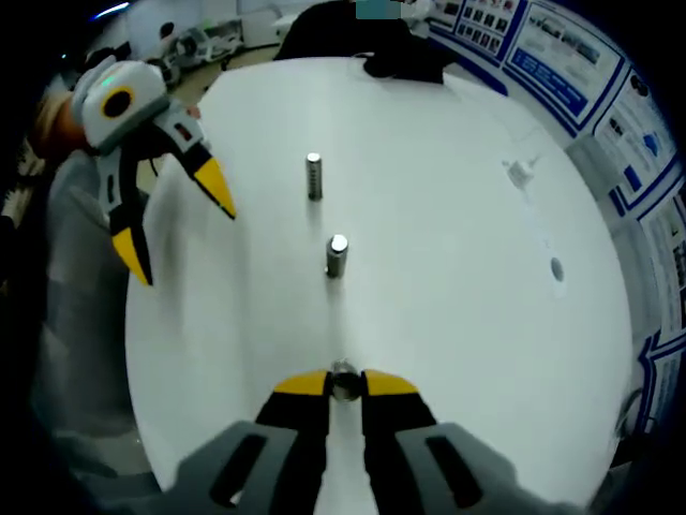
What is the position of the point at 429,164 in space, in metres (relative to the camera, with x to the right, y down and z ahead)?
(0.113, -0.138, 0.274)

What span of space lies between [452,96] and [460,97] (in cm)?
3.2

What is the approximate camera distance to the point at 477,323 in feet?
0.647

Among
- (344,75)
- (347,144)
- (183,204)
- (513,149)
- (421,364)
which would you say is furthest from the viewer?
(344,75)

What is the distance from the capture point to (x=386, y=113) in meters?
0.317

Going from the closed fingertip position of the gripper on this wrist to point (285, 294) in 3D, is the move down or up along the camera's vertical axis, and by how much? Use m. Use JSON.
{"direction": "up", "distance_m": 0.036}

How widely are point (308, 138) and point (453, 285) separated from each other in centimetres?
25.9

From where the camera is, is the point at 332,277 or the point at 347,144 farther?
the point at 347,144

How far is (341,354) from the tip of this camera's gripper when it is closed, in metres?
0.054

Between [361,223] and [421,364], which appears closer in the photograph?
[421,364]

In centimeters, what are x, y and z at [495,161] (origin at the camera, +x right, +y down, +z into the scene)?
(26.6, -18.5, 30.8)

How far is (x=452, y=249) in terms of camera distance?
8.88 inches

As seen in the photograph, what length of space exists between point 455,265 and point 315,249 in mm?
144

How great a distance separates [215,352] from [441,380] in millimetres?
204

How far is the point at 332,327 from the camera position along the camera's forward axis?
185 millimetres

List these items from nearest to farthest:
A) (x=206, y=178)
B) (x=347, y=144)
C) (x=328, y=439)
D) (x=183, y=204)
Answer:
1. (x=206, y=178)
2. (x=328, y=439)
3. (x=183, y=204)
4. (x=347, y=144)

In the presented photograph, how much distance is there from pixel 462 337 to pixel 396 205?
15.5 cm

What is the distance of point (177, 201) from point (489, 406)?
1.409 feet

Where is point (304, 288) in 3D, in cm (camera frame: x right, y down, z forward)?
(-3.7, 2.0, 19.5)

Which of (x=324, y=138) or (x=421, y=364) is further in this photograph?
(x=324, y=138)

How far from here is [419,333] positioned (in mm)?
190

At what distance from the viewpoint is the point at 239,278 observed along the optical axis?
0.630ft

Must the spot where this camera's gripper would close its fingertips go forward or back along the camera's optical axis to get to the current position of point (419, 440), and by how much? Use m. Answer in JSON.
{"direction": "back", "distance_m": 0.077}

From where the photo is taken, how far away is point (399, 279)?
0.207 metres

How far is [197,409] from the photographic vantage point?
0.140 meters

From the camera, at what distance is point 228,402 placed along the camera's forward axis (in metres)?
0.149

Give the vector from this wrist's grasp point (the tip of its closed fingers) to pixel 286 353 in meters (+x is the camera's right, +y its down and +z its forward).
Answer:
(-0.054, 0.011, 0.047)
